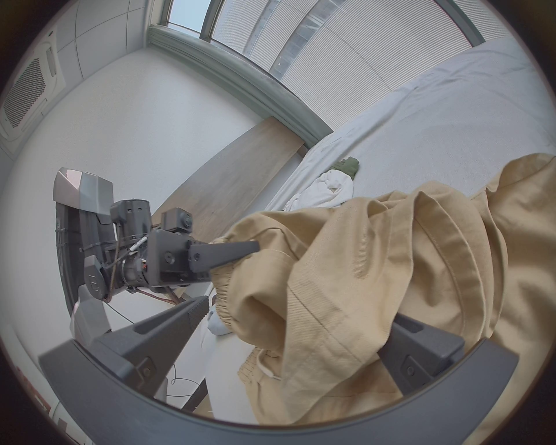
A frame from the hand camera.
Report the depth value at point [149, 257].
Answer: 10.4 centimeters
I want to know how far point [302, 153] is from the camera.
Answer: 127.6 centimeters
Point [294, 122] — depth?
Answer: 109.9 centimeters
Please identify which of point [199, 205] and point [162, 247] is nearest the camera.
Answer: point [162, 247]
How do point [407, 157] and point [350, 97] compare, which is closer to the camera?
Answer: point [407, 157]
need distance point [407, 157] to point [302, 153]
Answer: 118.8 centimeters
